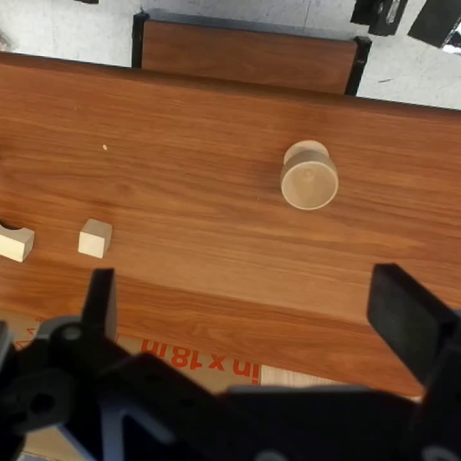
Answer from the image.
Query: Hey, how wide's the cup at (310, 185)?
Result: 4.6 cm
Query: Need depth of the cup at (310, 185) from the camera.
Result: 40.4 cm
